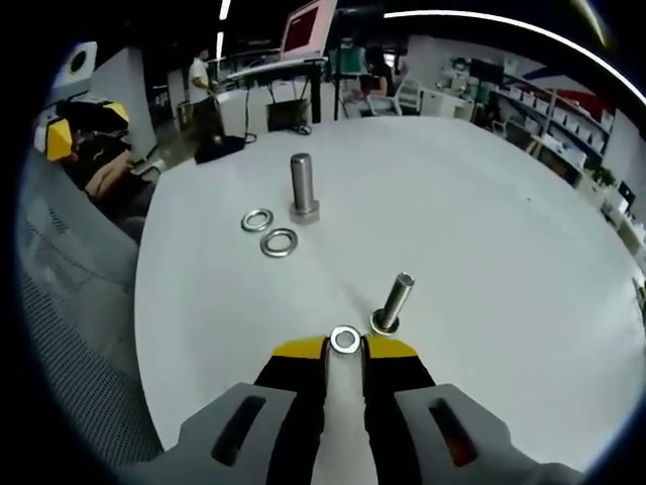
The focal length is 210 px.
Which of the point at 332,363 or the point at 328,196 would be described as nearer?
the point at 332,363

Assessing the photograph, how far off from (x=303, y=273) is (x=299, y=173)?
86 millimetres

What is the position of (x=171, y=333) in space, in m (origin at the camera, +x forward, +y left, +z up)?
(0.123, 0.137, -0.076)

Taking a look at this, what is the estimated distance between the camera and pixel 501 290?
6.24 inches

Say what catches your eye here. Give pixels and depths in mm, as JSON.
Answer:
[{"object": "small stud", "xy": [394, 301], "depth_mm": 107}, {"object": "washer", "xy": [345, 340], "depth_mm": 127}, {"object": "tabletop", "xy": [485, 202], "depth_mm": 264}]

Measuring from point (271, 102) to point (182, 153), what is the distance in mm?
2155

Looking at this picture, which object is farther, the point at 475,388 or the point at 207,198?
the point at 207,198

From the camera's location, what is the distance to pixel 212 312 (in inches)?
5.60

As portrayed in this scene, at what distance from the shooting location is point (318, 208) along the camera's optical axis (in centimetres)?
21.4

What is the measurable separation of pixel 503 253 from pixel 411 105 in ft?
12.277

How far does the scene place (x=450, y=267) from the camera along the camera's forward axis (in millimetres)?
179

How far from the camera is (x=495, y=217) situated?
0.781 ft

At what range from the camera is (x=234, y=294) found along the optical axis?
156mm

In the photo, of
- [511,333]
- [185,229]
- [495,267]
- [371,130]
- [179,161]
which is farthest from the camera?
[179,161]

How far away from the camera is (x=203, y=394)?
96mm

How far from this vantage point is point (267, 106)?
5.480ft

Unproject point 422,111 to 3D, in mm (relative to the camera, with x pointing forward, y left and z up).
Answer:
(2893, -1396, 2159)

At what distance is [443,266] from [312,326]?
127mm
